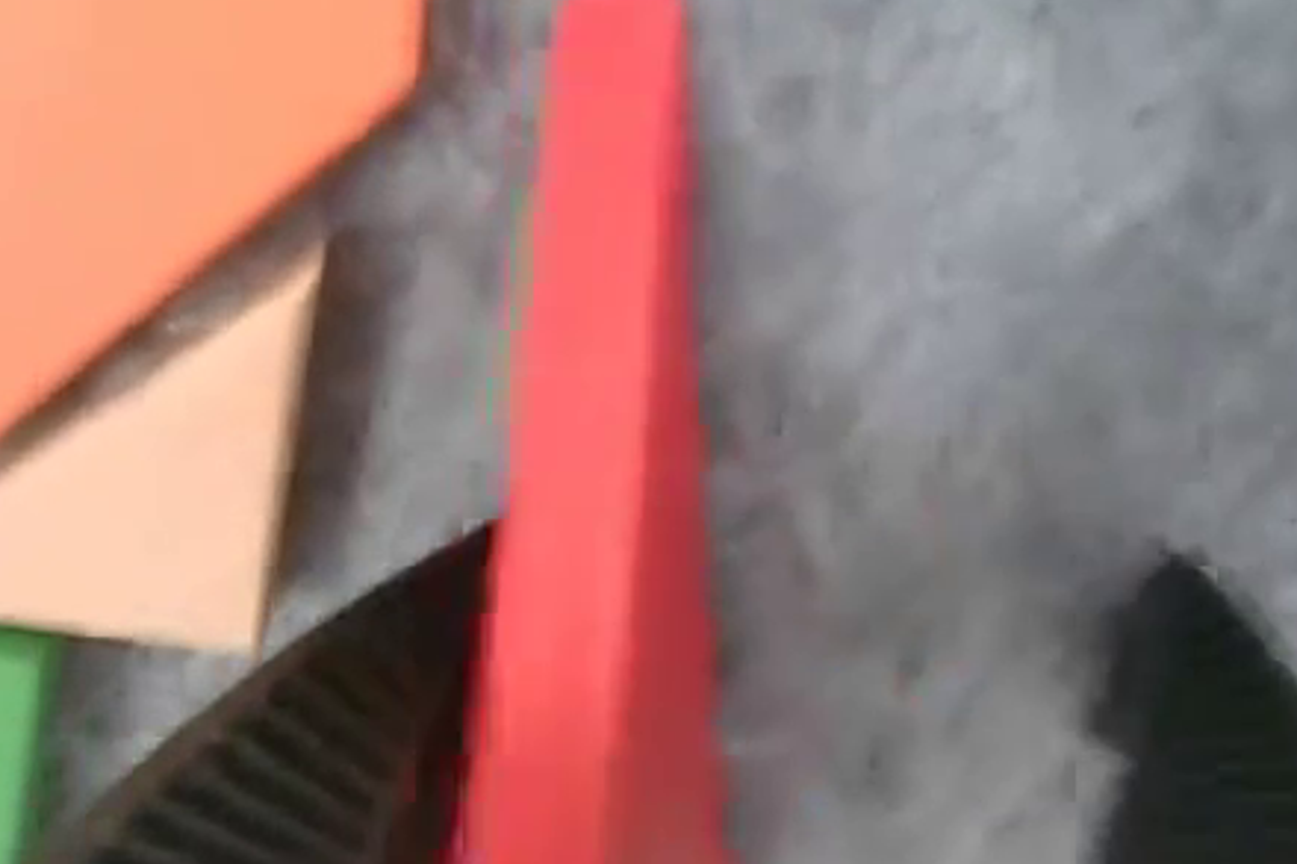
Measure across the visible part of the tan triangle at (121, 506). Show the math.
True size ≈ 2.2 cm
Edge pixels: (68, 424), (212, 647)
Size in the image = √((212 − 68)² + (647 − 424)²) = 265 px
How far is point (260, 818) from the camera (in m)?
0.086
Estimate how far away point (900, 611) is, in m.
0.120
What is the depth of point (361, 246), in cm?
10.3
